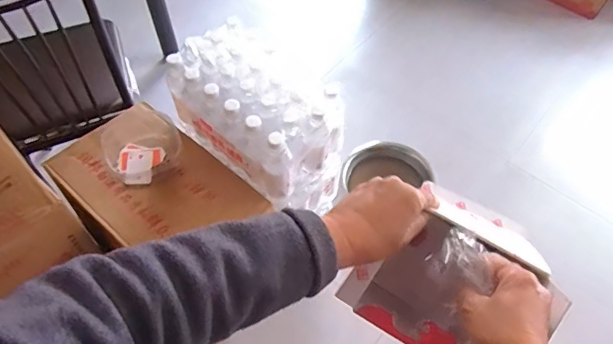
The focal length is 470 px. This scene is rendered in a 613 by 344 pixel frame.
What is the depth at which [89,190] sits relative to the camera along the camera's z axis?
1.047 m

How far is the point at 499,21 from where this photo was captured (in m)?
2.362

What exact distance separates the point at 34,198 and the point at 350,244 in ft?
2.198

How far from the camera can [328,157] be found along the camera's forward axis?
3.643 ft

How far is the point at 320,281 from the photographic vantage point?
37.7 cm

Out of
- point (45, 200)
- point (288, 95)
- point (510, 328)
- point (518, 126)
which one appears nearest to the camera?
point (510, 328)

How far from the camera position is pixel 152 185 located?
1053 millimetres

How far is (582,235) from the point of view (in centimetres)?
180.8

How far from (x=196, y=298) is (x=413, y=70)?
1.986m

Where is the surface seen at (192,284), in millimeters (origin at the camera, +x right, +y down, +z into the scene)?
(-80, 80, 327)

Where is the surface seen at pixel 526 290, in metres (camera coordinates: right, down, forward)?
(0.178, 0.097, 0.372)

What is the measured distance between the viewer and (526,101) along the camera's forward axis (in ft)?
6.944

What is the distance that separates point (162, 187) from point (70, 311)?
809 mm

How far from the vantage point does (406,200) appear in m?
0.406

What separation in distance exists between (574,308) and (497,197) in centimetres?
50.4

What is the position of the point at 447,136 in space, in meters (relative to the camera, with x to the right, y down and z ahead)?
(0.606, -0.151, 2.005)

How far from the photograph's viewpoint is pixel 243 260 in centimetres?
34.9

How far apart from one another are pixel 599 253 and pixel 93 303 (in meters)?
1.955

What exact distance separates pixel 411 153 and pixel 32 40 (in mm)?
1192

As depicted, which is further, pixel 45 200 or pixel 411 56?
pixel 411 56

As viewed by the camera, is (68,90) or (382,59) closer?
(68,90)

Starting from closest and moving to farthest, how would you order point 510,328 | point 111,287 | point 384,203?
point 111,287 < point 510,328 < point 384,203

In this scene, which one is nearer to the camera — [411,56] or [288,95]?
[288,95]
